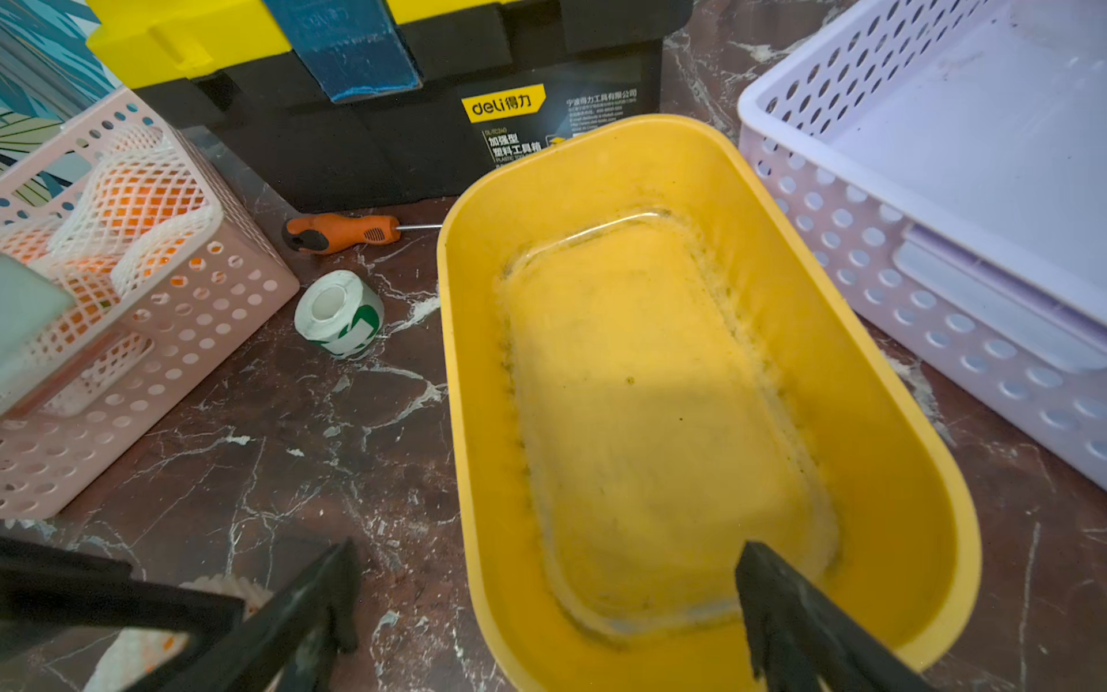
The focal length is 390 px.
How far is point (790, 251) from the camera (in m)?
0.17
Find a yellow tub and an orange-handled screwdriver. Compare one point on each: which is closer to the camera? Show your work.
Yellow tub: pixel (646, 389), depth ≈ 21.8 cm
Orange-handled screwdriver: pixel (342, 233), depth ≈ 31.6 cm
Depths: 21.8 < 31.6
Answer: yellow tub
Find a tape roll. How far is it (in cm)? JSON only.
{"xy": [337, 313], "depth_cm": 26.9}
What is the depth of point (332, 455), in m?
0.25
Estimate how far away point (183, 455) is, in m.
0.28
